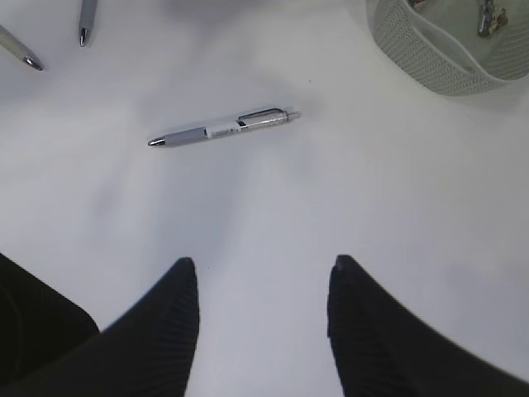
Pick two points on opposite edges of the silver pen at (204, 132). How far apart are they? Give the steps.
Real span ≈ 14.7 cm
Opposite edges: (150, 145), (296, 112)
Span in the image = √((296 − 150)² + (145 − 112)²) = 150 px
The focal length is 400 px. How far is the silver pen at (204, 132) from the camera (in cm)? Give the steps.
Depth = focal length × real span ÷ span in the image = 400 × 14.7 ÷ 150 = 39.2 cm
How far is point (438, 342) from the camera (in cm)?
7.5
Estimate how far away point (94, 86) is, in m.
0.39
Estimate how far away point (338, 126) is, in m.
0.42
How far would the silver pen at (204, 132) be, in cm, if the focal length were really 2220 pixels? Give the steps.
Depth = focal length × real span ÷ span in the image = 2220 × 14.7 ÷ 150 = 217.6 cm
